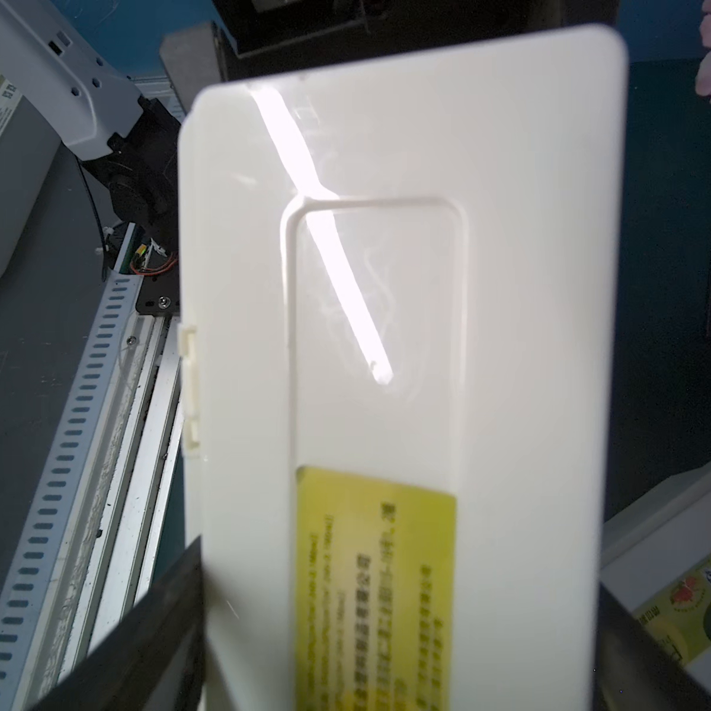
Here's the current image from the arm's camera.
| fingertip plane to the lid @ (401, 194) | 0.6 centimeters |
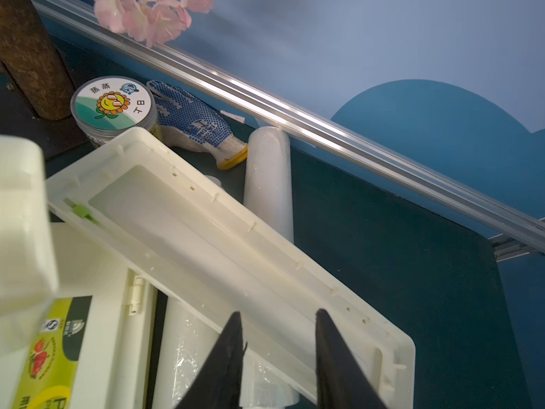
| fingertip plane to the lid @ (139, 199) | 12.2 centimeters |
